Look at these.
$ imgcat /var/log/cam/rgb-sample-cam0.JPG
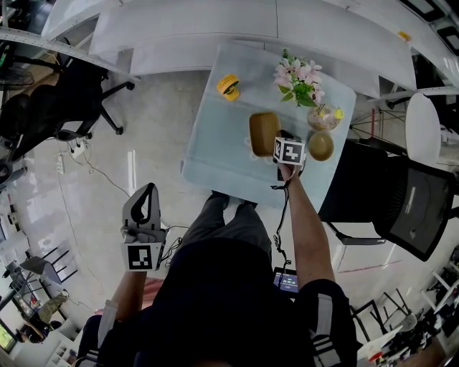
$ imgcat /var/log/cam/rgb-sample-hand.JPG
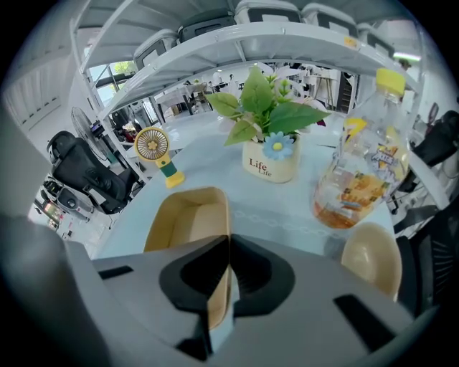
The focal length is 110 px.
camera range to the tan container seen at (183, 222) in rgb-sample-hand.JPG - 157 mm
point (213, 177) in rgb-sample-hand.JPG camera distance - 249 mm
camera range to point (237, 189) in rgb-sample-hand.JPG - 212 mm
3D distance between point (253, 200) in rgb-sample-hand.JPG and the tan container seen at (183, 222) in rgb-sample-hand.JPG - 122 mm
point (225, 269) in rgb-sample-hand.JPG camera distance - 90 mm
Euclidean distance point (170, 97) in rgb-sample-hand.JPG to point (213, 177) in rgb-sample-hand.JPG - 2056 mm
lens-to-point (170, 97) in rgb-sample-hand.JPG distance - 1425 mm
